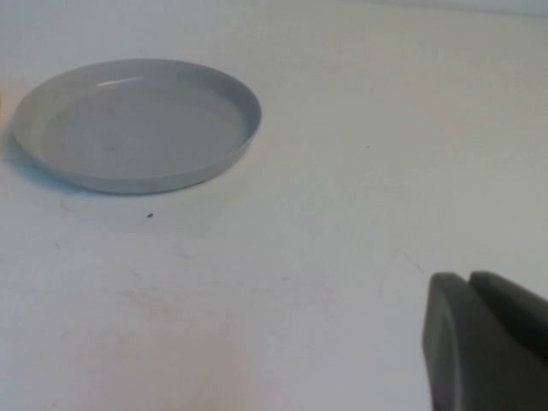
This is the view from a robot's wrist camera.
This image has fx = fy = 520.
| camera range to the grey plate located at column 137, row 124 (m) | 0.439 |
| camera depth of pixel column 142, row 375 (m) | 0.259 |
| pixel column 373, row 298 camera depth (m) | 0.316 |
